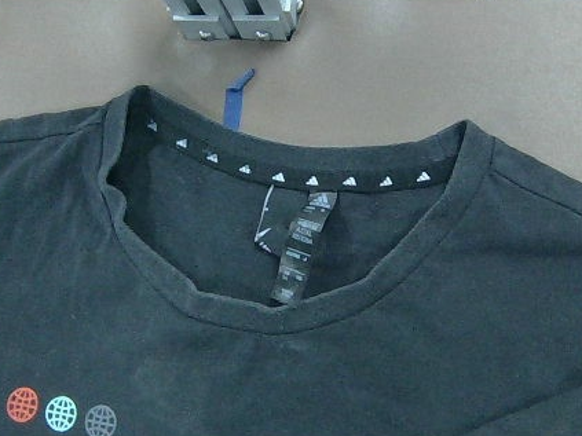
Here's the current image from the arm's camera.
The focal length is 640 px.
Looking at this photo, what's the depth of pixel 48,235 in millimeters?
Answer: 357 millimeters
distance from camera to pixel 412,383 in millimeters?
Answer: 301 millimeters
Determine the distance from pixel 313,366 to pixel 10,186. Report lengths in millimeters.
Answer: 201 millimeters
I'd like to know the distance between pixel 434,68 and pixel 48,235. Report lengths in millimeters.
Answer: 229 millimeters
